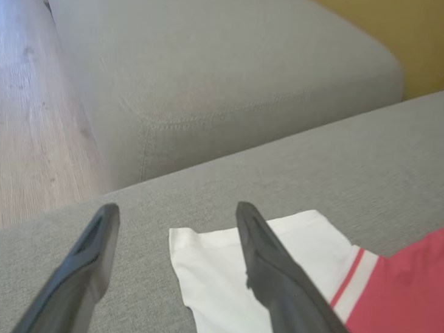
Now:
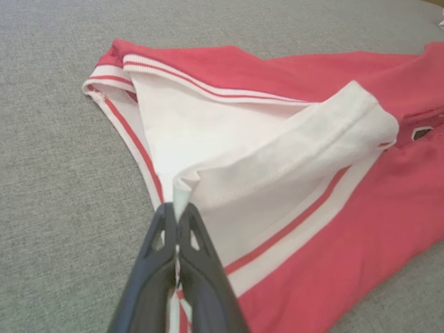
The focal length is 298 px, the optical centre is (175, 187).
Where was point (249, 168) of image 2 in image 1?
out of view
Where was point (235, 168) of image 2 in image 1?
out of view
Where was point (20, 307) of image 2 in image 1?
out of view
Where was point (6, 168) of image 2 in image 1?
out of view
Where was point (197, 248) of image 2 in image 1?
moved
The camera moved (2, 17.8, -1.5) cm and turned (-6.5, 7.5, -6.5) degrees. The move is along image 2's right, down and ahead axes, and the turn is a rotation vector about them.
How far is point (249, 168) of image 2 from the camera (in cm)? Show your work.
Same point in image 1: out of view, so can't triangulate
Depth: about 12.0 cm
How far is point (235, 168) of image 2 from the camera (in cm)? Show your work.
Same point in image 1: out of view, so can't triangulate
Depth: about 11.7 cm
